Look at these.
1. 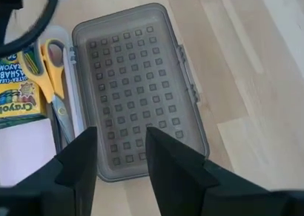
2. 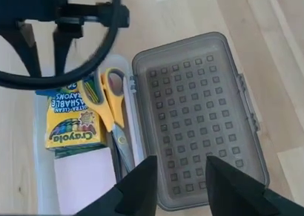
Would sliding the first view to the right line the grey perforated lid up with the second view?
yes
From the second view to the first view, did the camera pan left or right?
right
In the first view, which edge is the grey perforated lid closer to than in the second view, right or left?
left
